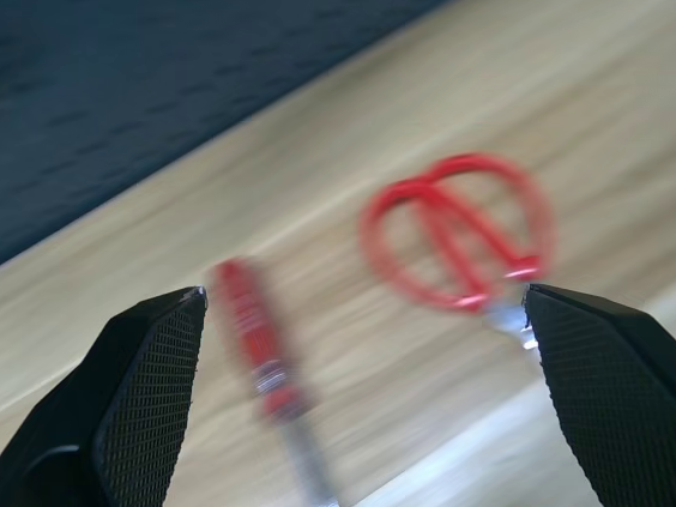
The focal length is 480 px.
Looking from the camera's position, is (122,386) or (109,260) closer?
(122,386)

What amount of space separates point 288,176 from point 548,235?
0.170m

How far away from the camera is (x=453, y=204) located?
28.8 cm

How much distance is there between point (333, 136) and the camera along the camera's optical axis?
1.113 feet

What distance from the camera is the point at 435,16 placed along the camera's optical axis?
14.99 inches

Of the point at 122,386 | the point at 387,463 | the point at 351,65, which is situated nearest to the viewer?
the point at 122,386

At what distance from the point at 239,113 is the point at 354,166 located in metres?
0.120

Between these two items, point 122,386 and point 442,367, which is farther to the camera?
point 442,367

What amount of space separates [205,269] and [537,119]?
236 mm

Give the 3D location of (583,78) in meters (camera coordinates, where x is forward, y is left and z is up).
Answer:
(0.319, -0.164, 0.118)

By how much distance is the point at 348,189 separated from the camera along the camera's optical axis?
1.028ft

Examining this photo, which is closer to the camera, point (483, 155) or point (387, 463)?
point (387, 463)

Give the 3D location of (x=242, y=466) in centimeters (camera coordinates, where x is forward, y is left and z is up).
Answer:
(23.9, 4.9, -10.9)

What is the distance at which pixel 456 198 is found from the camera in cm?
29.4

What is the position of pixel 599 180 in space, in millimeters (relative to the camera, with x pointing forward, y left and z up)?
(279, -153, 43)

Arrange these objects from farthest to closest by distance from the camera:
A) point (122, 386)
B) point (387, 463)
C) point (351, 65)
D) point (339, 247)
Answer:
point (351, 65)
point (339, 247)
point (387, 463)
point (122, 386)

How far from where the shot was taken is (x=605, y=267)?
254 millimetres

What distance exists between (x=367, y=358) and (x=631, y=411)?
19.1 centimetres

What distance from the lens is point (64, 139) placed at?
32.0 centimetres

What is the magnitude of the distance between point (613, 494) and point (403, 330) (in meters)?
0.185

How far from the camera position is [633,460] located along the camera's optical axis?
7.0 centimetres

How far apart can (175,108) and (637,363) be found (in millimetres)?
346

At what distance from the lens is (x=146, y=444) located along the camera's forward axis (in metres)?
0.070
